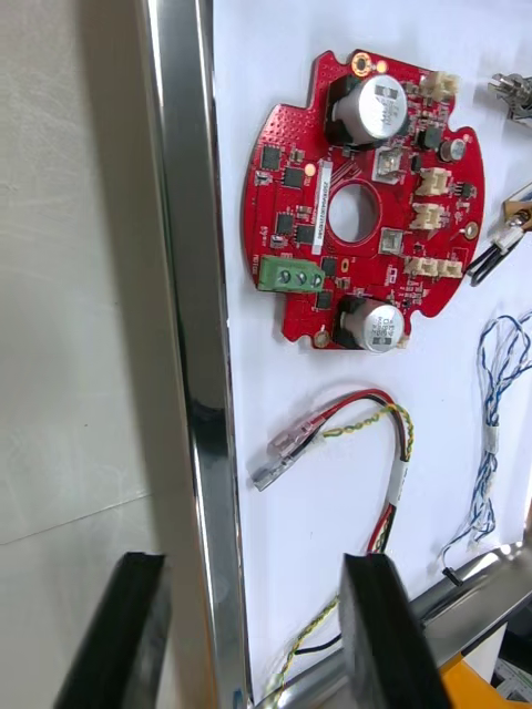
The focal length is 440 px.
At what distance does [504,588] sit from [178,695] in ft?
0.722

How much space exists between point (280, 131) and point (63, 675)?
19.3 centimetres

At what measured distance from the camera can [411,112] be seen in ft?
0.432

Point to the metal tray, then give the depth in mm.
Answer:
[200,332], 112 mm

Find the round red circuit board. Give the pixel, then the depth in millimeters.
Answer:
[299,211], 131 millimeters

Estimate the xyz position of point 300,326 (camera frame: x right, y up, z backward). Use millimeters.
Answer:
(15, 9, -146)

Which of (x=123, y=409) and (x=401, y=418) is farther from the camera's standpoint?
(x=401, y=418)

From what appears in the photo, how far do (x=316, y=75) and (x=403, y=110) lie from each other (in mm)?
27

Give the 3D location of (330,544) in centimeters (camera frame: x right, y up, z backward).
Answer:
(3.5, -9.0, -20.6)

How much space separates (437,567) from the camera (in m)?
0.272

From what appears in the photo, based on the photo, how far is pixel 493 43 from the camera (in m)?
0.158

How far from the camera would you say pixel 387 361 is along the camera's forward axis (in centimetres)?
18.3

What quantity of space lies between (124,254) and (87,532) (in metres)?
0.088

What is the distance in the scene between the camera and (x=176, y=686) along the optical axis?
18.5 cm

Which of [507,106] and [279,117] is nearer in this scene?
[279,117]

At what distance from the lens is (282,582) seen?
19.7 cm

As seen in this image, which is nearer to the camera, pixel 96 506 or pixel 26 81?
pixel 26 81

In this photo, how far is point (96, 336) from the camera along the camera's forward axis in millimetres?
120

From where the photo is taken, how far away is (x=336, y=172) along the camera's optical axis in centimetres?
13.1
